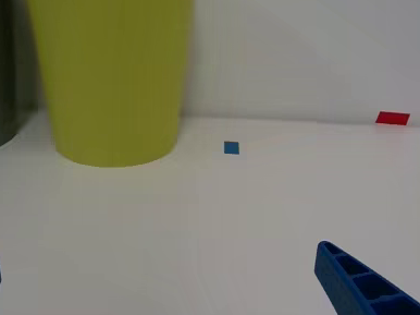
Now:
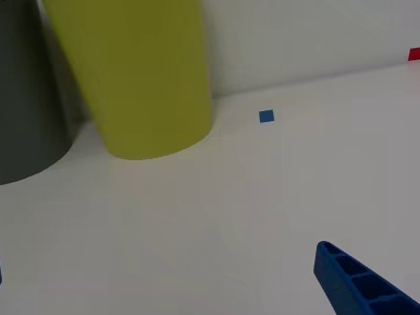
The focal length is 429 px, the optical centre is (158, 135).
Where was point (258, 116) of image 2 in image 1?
[223, 145]
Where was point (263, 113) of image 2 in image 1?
[228, 144]
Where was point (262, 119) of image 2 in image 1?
[227, 150]
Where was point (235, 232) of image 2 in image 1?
[187, 271]
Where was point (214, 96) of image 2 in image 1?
[180, 114]
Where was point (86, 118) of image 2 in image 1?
[38, 107]
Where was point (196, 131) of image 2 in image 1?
[157, 147]
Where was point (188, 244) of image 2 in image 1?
[133, 275]
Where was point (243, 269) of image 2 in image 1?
out of view
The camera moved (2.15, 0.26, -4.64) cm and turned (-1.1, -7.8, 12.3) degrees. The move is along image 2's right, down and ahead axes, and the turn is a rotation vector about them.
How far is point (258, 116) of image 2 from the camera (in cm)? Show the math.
In image 1: (223, 145)
Lens distortion: small
With the camera's turn undone = (223, 145) rotated by (1.1, 7.8, -12.3) degrees = (284, 116)
Parallax in x = 284 − 258 = 26 px
Pixels from centre = 284 − 158 = 126 px
Depth = (focal length × move right − pixels from centre × move ahead) ÷ parallax = (429 × 2.15 − 126 × (-4.64)) ÷ 26 = (922.35 − (-584.64)) ÷ 26 = 1506.99 ÷ 26 = 58.0 cm
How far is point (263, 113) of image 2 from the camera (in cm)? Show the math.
In image 1: (228, 144)
Lens distortion: small
With the camera's turn undone = (228, 144) rotated by (1.1, 7.8, -12.3) degrees = (289, 114)
Parallax in x = 289 − 263 = 26 px
Pixels from centre = 289 − 158 = 131 px
Depth = (focal length × move right − pixels from centre × move ahead) ÷ parallax = (429 × 2.15 − 131 × (-4.64)) ÷ 26 = (922.35 − (-607.84)) ÷ 26 = 1530.19 ÷ 26 = 58.9 cm
